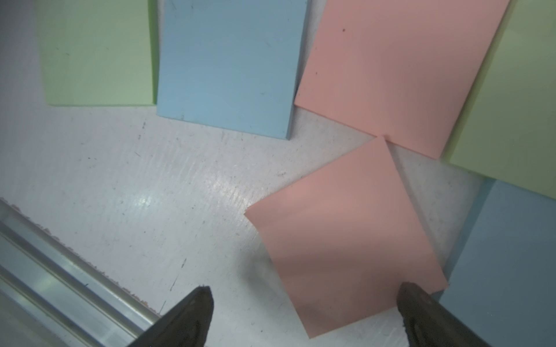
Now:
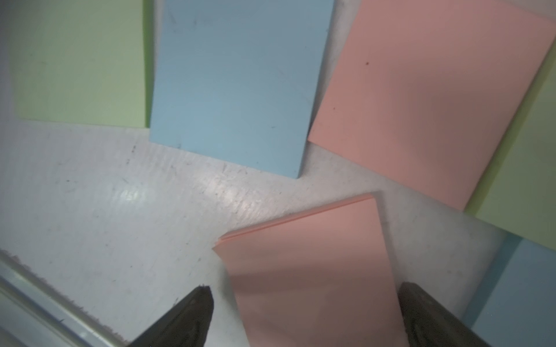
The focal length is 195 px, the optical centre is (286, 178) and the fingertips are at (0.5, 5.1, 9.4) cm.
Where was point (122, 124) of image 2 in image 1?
[133, 102]
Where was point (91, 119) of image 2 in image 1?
[107, 100]
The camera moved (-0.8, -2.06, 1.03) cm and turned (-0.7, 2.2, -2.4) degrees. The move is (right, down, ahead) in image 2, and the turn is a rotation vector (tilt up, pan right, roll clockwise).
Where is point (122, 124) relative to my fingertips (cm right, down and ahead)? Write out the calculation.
In image 1: (133, 102)
Lens distortion: small
With the camera's turn undone = (133, 102) rotated by (0.7, -2.2, 2.4) degrees = (123, 90)
Disparity in y = 90 - 124 = -34 px
Pixels from centre = 90 - 178 = -88 px
Depth = (focal length * move down - pixels from centre * move ahead) / disparity = (195 * (-2.06) - (-88) * 1.03) / (-34) = (-401.7 - (-90.64)) / (-34) = -311.06 / (-34) = 9.1 cm
Right of the camera ≈ -7.8 cm
Down from the camera ≈ -2.4 cm
From the fingertips = (right, down, depth) - fingertips = (-7.8, -2.4, 9.1) - (0.5, 5.1, 9.4) = (-8.3, -7.5, -0.3) cm
If I closed now, would that point be between the fingertips? no
